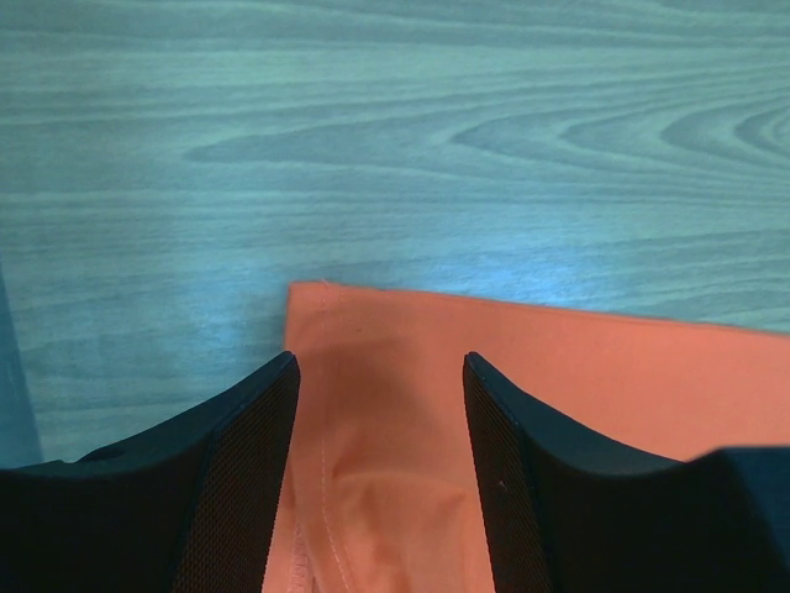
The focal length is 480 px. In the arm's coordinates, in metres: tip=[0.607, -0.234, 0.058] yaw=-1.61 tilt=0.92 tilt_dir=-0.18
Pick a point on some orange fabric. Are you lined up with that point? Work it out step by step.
Orange fabric: at (379, 515)
Where the gripper would land if it went straight down: (367, 347)
Offset right in the picture ≈ 0.004 m
Offset up in the picture ≈ -0.065 m
Picture right, in the arm's axes = (cos(yaw), sin(yaw)) = (cos(-1.61), sin(-1.61)) = (-0.039, -0.999)
Picture up, in the arm's axes = (-sin(yaw), cos(yaw)) = (0.999, -0.039)
Move = offset right * picture right + offset up * picture up = 0.004 * (-0.039, -0.999) + (-0.065) * (0.999, -0.039) = (-0.065, -0.001) m
Target = tip + move = (0.607, -0.234) + (-0.065, -0.001) = (0.542, -0.235) m
Distance to move = sqrt((-0.065)^2 + (-0.001)^2) = 0.065 m
Lined up (within 0.02 m)? 0.065 >= 0.02, so no
